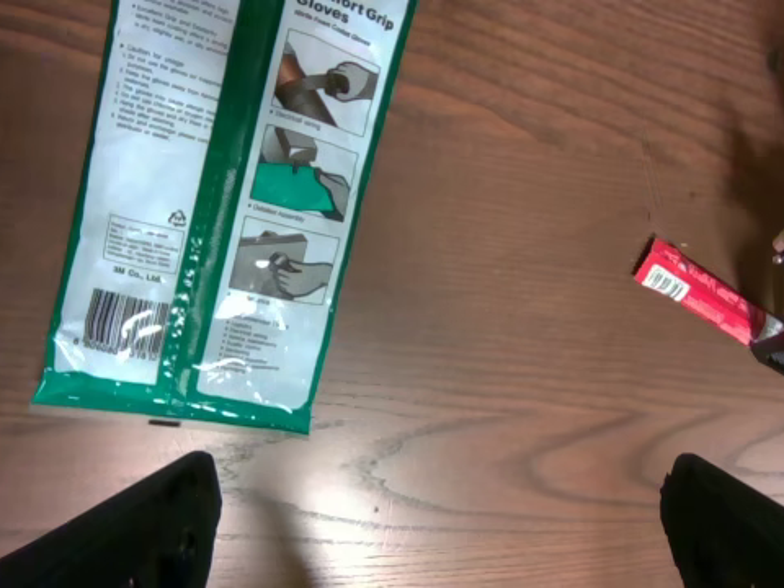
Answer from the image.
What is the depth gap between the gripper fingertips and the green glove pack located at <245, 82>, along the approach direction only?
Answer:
207 mm
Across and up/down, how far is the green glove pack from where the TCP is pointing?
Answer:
left by 94 mm, up by 52 mm
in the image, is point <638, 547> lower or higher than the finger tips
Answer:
lower
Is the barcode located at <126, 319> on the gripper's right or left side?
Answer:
left
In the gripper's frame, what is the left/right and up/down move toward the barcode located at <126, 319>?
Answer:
left by 156 mm, down by 55 mm
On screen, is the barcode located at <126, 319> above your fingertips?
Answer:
yes
